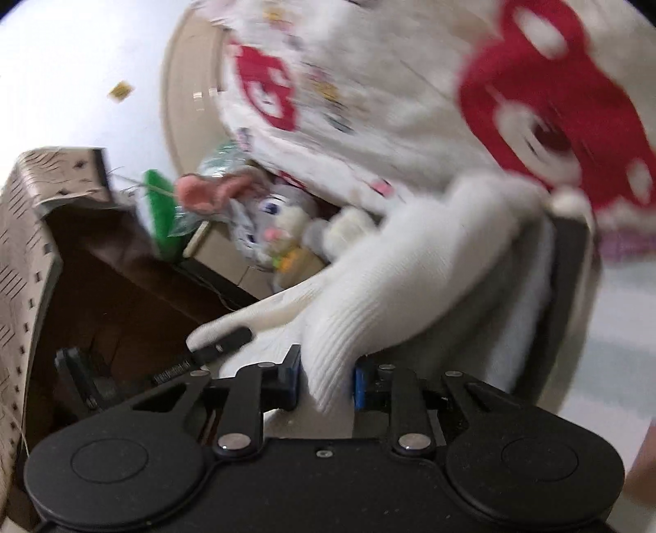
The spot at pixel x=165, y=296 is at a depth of 51.5 cm.
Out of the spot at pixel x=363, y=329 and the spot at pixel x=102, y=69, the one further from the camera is the spot at pixel x=102, y=69.
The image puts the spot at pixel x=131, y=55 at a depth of 80.6 cm.
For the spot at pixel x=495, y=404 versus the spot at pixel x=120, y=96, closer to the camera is the spot at pixel x=495, y=404.
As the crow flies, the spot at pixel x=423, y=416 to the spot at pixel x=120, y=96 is 138.1 cm.
